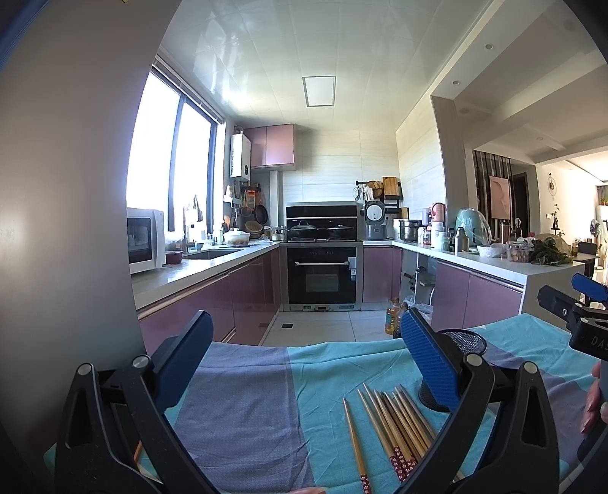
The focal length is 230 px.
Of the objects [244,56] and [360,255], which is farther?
[360,255]

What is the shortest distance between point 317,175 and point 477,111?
231.9cm

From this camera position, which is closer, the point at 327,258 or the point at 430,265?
the point at 430,265

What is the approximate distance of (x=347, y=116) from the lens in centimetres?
249.5

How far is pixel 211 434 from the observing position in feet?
0.665

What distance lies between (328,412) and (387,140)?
10.960 feet

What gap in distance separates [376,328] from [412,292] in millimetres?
496

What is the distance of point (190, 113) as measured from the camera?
1.777m

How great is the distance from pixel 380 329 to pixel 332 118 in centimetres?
245.8

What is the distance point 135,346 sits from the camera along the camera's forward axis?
368mm

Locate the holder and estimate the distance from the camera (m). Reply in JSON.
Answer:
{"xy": [469, 342], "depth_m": 0.261}

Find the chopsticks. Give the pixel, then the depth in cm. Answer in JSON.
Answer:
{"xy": [395, 426], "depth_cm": 21.6}

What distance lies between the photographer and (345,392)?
30.5 cm

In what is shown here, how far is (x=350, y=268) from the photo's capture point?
2.506 metres

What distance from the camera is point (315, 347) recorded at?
444mm

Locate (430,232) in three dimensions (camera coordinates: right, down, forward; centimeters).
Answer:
(110.4, -11.4, 188.2)

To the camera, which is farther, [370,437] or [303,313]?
[303,313]

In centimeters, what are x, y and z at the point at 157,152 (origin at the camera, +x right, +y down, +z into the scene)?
(-111.3, -69.0, 138.6)

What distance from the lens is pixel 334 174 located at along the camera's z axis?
299.9 cm

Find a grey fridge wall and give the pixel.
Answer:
[76, 227]
